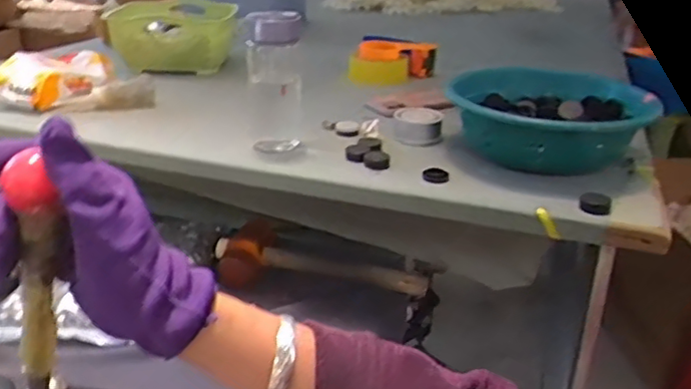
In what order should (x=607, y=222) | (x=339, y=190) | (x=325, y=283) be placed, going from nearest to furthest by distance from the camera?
(x=607, y=222), (x=339, y=190), (x=325, y=283)

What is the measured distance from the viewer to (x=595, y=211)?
2.151 feet

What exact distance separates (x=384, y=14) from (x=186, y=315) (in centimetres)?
177.4

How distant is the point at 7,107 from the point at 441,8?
4.647 feet

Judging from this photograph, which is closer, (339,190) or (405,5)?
(339,190)

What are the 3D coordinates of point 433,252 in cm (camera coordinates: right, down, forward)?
(12.4, 8.1, 86.8)

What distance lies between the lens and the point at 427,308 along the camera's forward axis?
50.92 inches

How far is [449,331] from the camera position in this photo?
1573 mm

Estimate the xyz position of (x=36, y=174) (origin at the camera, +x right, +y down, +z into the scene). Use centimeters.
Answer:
(-16.3, -1.0, 32.4)

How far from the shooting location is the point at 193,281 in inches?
13.80

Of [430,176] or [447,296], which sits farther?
[447,296]

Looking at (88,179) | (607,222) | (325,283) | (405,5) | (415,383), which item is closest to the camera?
(88,179)

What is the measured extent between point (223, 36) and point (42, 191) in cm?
88.9

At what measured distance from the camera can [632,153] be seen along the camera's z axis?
0.78 m

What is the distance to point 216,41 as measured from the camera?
1166mm

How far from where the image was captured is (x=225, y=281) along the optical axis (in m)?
0.82

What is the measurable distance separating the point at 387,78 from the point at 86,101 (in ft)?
1.84

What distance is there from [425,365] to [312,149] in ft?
1.58

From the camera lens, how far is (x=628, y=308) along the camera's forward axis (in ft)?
4.66

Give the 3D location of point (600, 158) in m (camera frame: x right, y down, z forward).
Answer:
(0.302, -0.042, 0.727)

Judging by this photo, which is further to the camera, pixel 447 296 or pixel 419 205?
pixel 447 296

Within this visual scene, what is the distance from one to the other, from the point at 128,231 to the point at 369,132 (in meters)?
0.57

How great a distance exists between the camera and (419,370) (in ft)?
1.27
